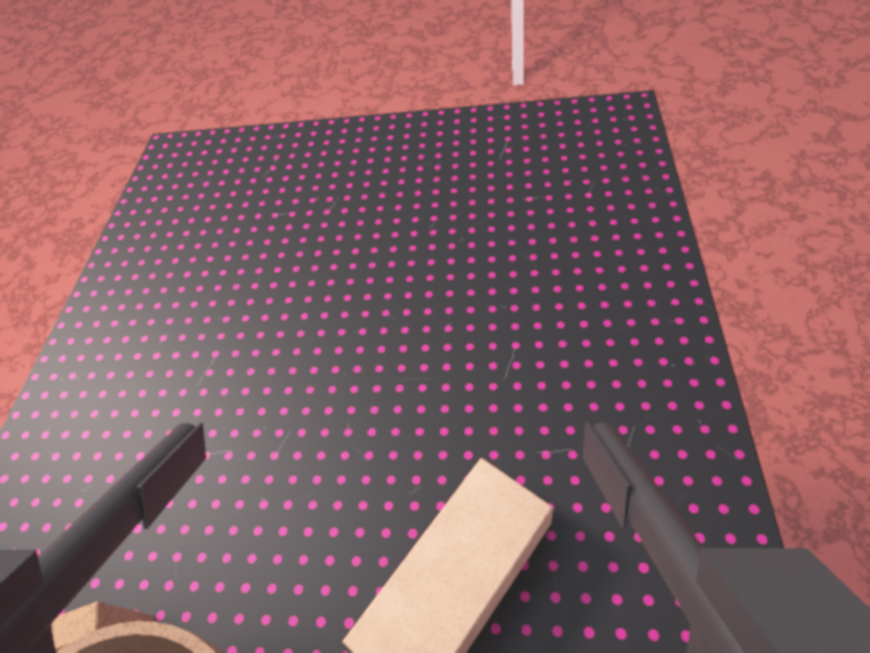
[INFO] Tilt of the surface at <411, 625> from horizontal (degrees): 0°
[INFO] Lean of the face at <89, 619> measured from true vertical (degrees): 88°
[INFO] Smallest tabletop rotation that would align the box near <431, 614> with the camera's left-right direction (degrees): 51°
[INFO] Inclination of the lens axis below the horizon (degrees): 55°
